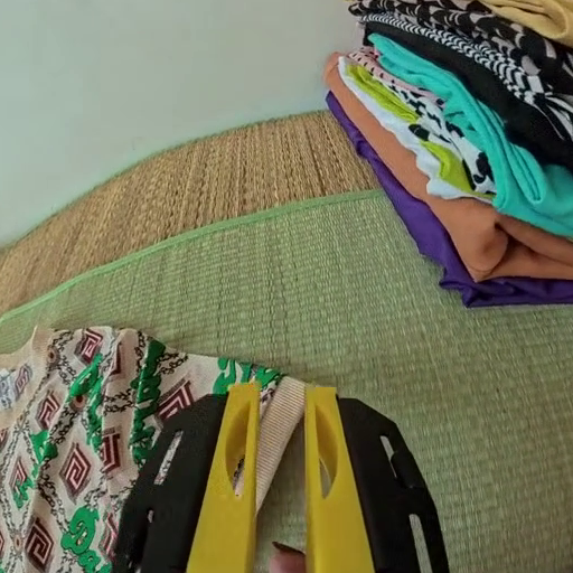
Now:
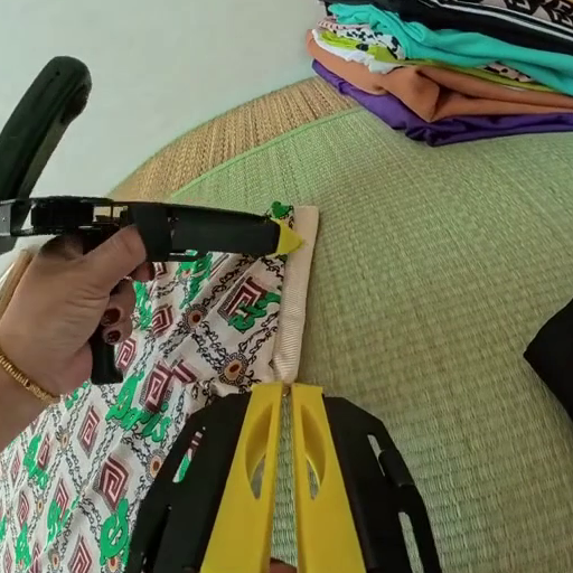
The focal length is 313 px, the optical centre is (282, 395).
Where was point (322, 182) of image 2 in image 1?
[321, 328]
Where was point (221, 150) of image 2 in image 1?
[196, 201]
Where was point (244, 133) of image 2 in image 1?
[229, 181]
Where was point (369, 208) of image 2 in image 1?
[378, 396]
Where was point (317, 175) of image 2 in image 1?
[316, 303]
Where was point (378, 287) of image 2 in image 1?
hidden
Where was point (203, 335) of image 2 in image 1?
hidden
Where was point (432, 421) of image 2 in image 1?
out of view
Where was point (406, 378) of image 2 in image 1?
out of view
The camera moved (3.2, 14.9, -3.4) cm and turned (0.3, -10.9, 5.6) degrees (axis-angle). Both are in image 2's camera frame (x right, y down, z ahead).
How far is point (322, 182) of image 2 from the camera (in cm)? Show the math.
In image 1: (321, 328)
Lens distortion: too large to triangulate
Estimated depth ≈ 27.0 cm
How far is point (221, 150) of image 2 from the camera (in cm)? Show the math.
In image 1: (196, 201)
Lens distortion: too large to triangulate
Estimated depth ≈ 40.4 cm
